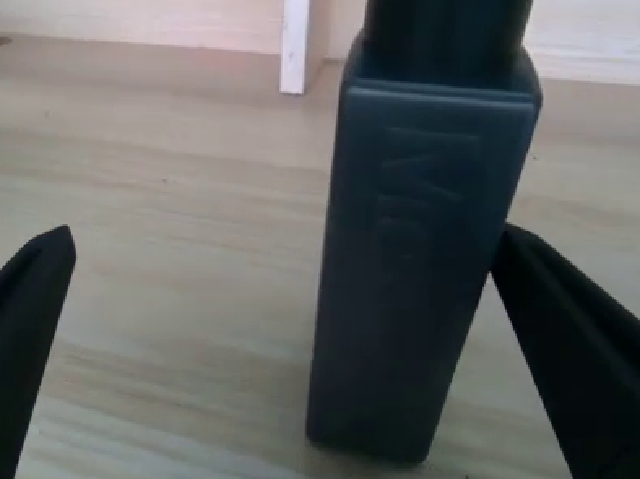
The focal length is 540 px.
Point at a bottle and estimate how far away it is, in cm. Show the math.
Position in the image: (439, 86)
Edges: (328, 201), (504, 221)
Apparent size = sqrt((504 - 328)^2 + (221 - 201)^2) = 177 px
Actual size ≈ 3.2 cm
Depth = focal length * actual size / apparent size = 540 * 3.2 / 177 = 9.8 cm
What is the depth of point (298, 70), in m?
0.382
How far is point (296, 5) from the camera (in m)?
0.359
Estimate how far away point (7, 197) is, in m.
0.275
